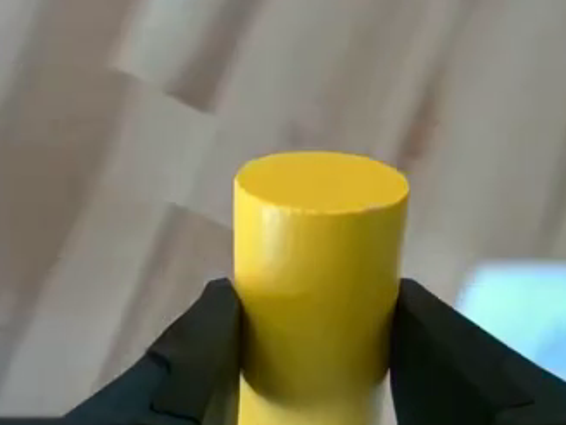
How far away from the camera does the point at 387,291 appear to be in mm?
92

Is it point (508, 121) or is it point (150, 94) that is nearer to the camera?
point (150, 94)

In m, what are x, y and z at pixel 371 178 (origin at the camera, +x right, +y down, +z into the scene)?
(0.015, -0.006, 0.096)

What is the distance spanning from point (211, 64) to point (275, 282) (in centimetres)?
17.4

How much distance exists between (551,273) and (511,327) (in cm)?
5.1

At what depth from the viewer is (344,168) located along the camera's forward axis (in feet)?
0.328

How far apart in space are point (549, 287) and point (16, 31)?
0.897 ft

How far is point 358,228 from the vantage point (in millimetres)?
84

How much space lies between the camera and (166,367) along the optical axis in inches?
2.74

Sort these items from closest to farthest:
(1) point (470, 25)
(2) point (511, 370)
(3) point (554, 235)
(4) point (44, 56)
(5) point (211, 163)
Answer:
(2) point (511, 370) → (4) point (44, 56) → (5) point (211, 163) → (1) point (470, 25) → (3) point (554, 235)

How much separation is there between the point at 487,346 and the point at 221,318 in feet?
0.128

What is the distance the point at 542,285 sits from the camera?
0.290 metres

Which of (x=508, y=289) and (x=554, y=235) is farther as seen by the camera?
(x=554, y=235)

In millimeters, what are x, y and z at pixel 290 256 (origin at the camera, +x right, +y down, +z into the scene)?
(1, 7, 85)

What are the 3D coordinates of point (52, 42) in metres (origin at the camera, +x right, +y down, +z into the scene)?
(-0.091, -0.067, 0.217)

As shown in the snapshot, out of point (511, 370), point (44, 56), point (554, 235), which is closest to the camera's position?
point (511, 370)

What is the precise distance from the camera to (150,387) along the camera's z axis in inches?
2.54

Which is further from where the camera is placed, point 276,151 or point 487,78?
point 487,78

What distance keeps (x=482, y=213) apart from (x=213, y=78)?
0.160 metres

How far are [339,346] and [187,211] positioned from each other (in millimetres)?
163

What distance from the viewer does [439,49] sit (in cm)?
28.3

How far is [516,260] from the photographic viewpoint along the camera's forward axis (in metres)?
0.312

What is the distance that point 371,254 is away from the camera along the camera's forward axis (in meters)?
0.087
